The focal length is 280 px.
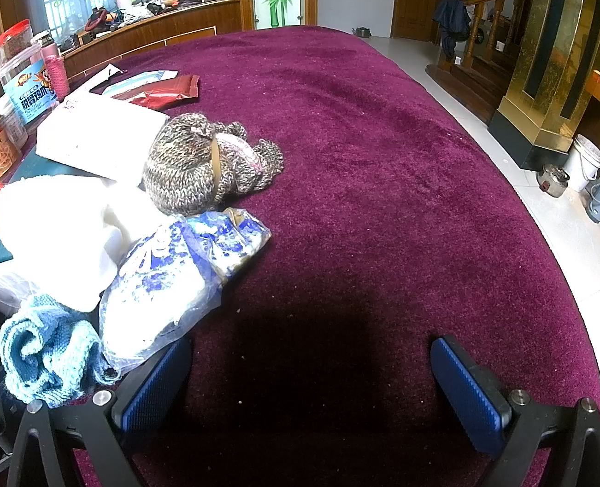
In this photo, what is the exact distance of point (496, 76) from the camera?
179.4cm

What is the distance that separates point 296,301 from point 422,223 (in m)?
0.084

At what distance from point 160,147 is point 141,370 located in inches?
3.99

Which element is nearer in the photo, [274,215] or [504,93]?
[274,215]

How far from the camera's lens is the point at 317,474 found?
78 millimetres

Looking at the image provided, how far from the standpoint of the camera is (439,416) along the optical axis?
87 millimetres

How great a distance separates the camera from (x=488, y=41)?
72.77 inches

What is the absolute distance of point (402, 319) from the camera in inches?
4.54

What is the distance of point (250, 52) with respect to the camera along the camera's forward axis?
14.94 inches

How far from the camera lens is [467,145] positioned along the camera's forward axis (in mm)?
187

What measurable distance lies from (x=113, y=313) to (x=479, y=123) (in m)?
2.373

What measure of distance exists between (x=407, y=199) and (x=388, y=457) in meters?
0.138

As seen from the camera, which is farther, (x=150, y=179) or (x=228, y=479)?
(x=150, y=179)

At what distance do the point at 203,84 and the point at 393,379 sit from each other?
35.1cm

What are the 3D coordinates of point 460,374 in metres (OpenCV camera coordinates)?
(0.053, 0.043, 0.076)

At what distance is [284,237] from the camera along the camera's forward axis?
5.69 inches

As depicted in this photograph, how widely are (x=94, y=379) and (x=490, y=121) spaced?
2392 millimetres

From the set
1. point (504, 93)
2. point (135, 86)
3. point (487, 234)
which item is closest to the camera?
point (487, 234)

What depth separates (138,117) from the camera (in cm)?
13.5

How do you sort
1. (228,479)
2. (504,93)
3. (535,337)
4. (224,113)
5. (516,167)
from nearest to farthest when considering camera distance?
(228,479), (535,337), (224,113), (516,167), (504,93)

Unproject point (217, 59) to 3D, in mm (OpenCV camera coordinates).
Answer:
(-133, -291, 368)

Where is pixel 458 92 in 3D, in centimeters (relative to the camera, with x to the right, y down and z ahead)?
(138.4, -136.2, 196.9)

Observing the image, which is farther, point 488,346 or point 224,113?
point 224,113
